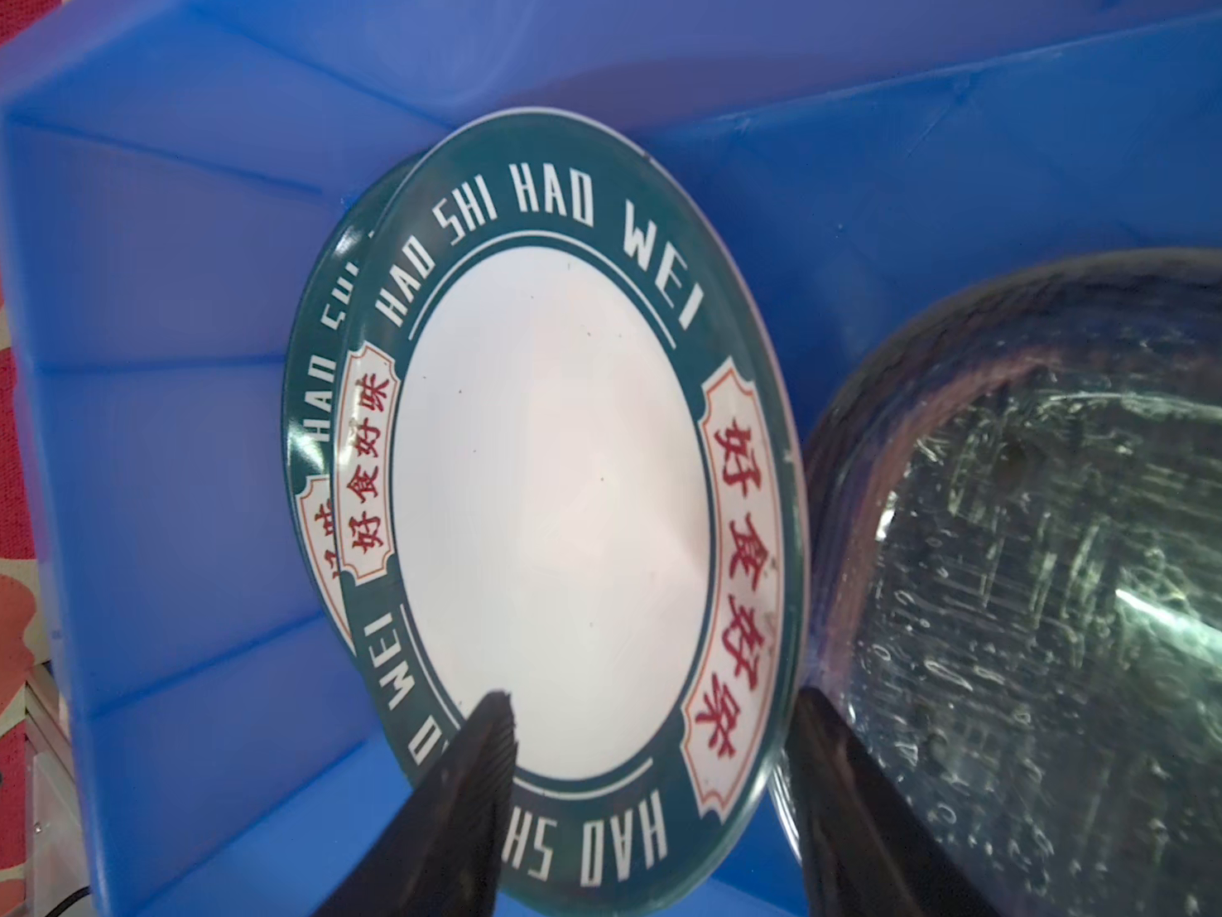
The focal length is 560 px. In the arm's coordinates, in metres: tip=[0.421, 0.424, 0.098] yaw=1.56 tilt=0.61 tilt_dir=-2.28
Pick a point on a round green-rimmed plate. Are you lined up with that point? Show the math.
Round green-rimmed plate: pixel (570, 496)
Where the gripper would land if lowered straight down: (692, 662)
Gap right in the image: about -0.040 m
Gap up in the image: about 0.025 m
Image right, in the arm's axes = (cos(yaw), sin(yaw)) = (cos(1.56), sin(1.56)) = (0.011, 1.000)
Image up, in the arm's axes = (-sin(yaw), cos(yaw)) = (-1.000, 0.011)
Move = gap right * image right + gap up * image up = -0.040 * (0.011, 1.000) + 0.025 * (-1.000, 0.011) = (-0.025, -0.040) m
New position = tip + move = (0.421, 0.424) + (-0.025, -0.040) = (0.396, 0.384) m
Length of the move = sqrt((-0.025)^2 + (-0.040)^2) = 0.047 m
Lined up (within 0.02 m)? 0.047 >= 0.02, so no
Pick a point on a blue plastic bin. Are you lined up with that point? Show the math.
Blue plastic bin: pixel (195, 113)
Where the gripper would land if lowered straight down: (692, 662)
Gap right in the image: about -0.134 m
Gap up in the image: about 0.118 m
Image right, in the arm's axes = (cos(yaw), sin(yaw)) = (cos(1.56), sin(1.56)) = (0.011, 1.000)
Image up, in the arm's axes = (-sin(yaw), cos(yaw)) = (-1.000, 0.011)
Move = gap right * image right + gap up * image up = -0.134 * (0.011, 1.000) + 0.118 * (-1.000, 0.011) = (-0.119, -0.133) m
New position = tip + move = (0.421, 0.424) + (-0.119, -0.133) = (0.302, 0.291) m
Length of the move = sqrt((-0.119)^2 + (-0.133)^2) = 0.178 m
Lined up (within 0.02 m)? 0.178 >= 0.02, so no
